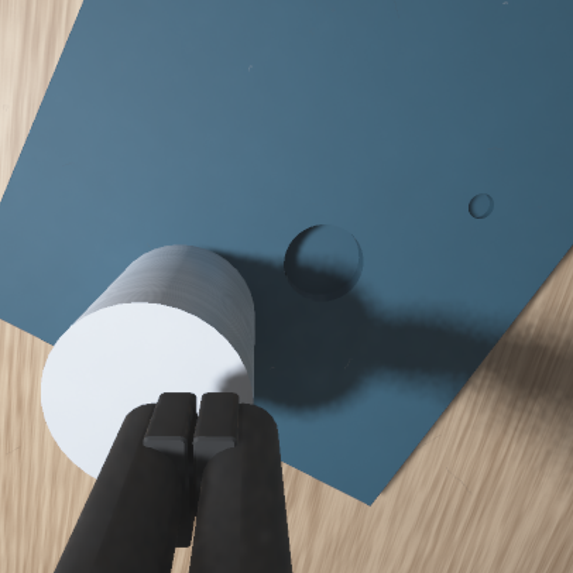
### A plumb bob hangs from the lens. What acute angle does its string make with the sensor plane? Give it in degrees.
74

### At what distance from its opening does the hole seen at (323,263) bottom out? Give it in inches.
0.3

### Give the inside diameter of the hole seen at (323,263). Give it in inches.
1.1

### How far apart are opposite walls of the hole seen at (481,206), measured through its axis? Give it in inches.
0.3

